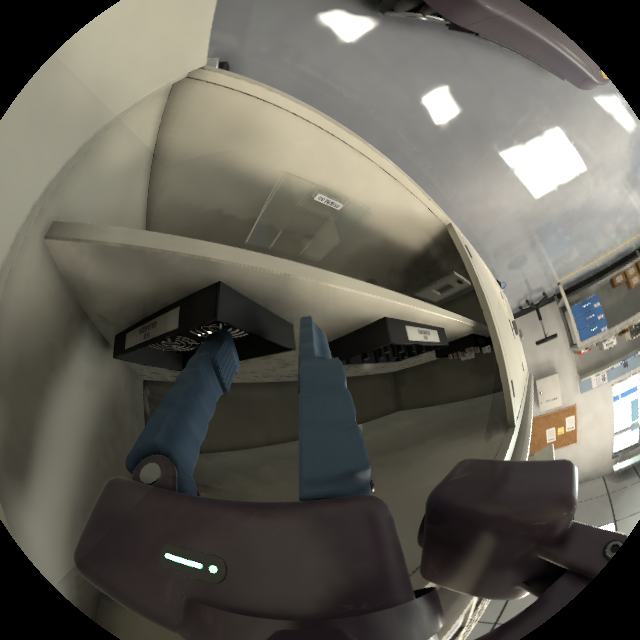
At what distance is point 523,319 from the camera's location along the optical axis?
235.4cm

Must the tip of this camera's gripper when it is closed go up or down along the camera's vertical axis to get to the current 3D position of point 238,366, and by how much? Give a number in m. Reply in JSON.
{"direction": "down", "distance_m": 0.026}

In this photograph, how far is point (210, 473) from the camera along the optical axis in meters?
0.392

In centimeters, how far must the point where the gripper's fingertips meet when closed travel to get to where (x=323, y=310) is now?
4.7

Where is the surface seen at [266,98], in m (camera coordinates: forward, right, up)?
(0.193, -0.071, 0.295)

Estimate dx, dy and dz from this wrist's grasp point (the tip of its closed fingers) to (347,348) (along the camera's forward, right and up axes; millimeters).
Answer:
(128, 54, -27)

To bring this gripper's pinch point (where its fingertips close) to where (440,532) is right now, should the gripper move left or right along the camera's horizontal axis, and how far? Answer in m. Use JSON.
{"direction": "right", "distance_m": 0.062}

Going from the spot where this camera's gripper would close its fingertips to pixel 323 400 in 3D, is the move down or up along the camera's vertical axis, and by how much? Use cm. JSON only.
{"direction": "down", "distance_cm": 1.8}

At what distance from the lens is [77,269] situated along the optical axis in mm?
89

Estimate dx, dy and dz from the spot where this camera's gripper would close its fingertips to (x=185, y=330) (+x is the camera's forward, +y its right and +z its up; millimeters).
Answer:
(-46, -84, 6)

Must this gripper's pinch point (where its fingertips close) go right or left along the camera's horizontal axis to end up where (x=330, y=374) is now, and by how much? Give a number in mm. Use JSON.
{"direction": "right", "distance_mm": 20}

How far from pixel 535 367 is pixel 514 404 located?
3.189 metres

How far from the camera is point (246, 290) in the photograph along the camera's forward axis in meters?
0.168

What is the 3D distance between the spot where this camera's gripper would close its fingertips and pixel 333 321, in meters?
0.080

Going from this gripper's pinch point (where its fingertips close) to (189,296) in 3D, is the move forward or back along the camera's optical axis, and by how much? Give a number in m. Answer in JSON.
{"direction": "back", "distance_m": 0.037}

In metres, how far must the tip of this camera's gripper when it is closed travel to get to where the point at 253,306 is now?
0.048

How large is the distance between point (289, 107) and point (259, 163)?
0.111m

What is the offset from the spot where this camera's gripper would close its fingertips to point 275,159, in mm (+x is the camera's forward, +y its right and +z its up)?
(106, -57, 274)

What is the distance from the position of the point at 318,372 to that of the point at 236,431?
74.2cm

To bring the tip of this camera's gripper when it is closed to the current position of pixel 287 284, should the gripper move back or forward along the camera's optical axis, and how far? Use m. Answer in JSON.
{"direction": "back", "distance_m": 0.024}
